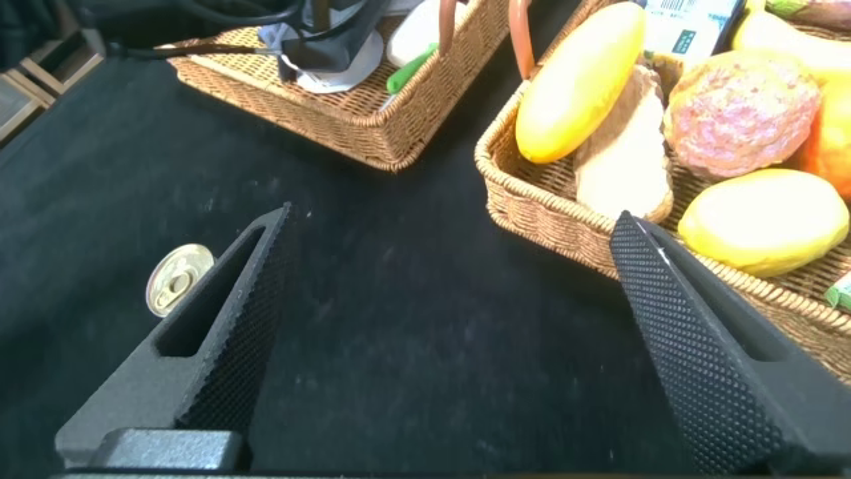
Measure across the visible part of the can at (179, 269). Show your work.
Physical span: about 6.6 cm
Endpoints: (147, 305), (203, 245)
Span in the image = sqrt((203 - 147)^2 + (305 - 245)^2) = 82 px
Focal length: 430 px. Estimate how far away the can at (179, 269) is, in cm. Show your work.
Depth = focal length * physical span / span in the image = 430 * 6.6 / 82 = 34.6 cm
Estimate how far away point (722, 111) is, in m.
0.23
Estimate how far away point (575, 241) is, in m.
0.30
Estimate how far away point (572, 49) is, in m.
0.28
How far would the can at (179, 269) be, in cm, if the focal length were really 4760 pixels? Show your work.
Depth = focal length * physical span / span in the image = 4760 * 6.6 / 82 = 383.1 cm
